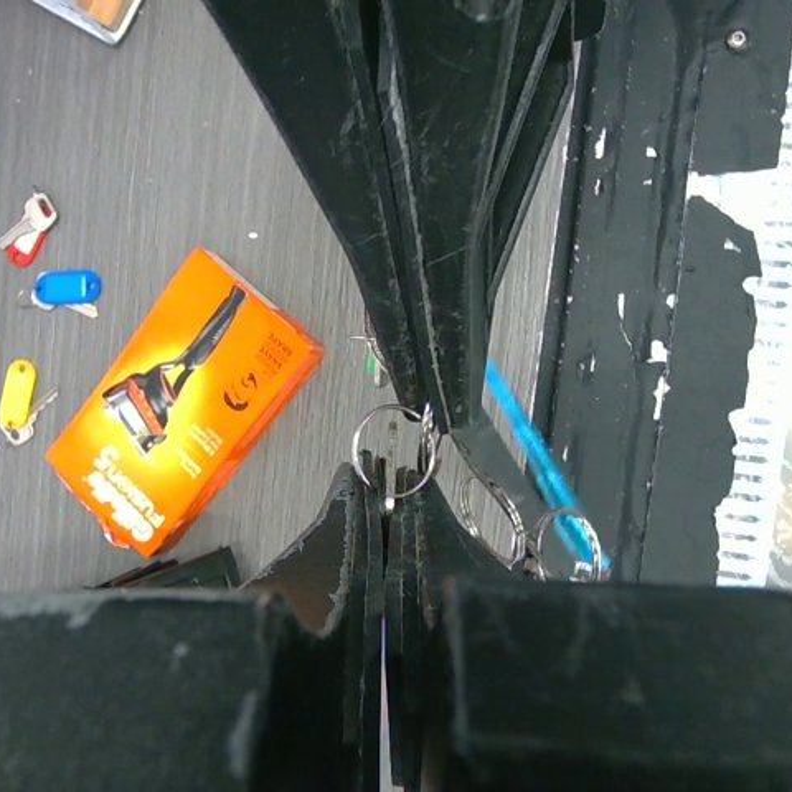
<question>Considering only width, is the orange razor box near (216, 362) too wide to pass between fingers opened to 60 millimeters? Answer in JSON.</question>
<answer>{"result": true}</answer>
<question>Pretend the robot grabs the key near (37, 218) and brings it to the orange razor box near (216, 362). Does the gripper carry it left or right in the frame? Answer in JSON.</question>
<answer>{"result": "right"}</answer>
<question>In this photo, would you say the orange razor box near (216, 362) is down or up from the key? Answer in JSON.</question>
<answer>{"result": "down"}</answer>
